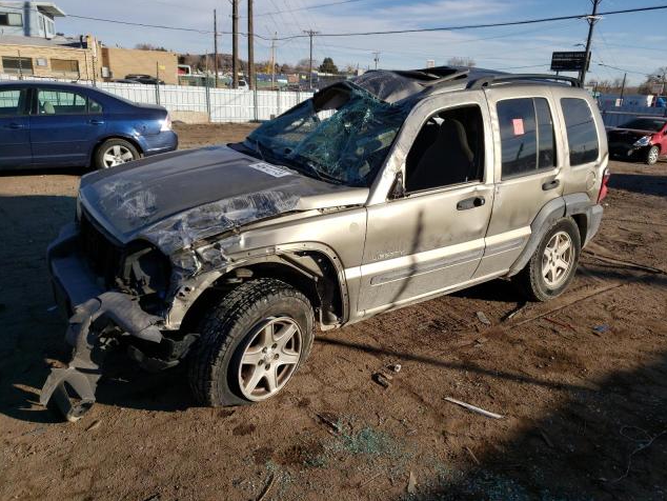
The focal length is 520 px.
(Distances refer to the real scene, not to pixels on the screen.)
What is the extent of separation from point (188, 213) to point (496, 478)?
2.18 meters

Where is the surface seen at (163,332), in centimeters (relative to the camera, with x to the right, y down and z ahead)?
(-91, 44, 277)

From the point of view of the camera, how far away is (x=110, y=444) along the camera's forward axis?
2.83m

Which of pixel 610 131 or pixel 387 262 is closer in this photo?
pixel 387 262

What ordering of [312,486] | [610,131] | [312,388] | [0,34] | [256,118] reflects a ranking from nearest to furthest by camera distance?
[312,486]
[312,388]
[610,131]
[256,118]
[0,34]

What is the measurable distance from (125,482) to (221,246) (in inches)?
49.7

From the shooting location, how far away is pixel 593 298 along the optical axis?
5.07 m

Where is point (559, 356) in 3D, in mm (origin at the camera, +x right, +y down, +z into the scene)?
(1733, 812, 3977)

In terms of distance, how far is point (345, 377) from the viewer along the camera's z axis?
11.6 ft

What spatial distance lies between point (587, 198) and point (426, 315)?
73.3 inches

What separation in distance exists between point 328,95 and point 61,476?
3281 mm

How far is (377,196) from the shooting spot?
3.29 metres

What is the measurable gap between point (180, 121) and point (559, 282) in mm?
22328

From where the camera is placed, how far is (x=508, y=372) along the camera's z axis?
12.2 ft

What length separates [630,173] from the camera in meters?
14.1

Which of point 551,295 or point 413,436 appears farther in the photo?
point 551,295

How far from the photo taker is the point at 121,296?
2758mm

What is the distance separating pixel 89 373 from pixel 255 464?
100 centimetres

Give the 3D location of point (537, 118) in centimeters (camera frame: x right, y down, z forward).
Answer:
(169, -109, 429)

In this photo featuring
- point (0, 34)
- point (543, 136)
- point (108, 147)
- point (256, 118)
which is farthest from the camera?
point (0, 34)

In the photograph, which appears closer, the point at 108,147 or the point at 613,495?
the point at 613,495

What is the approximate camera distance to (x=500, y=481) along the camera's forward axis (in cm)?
268

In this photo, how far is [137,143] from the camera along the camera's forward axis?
8593mm
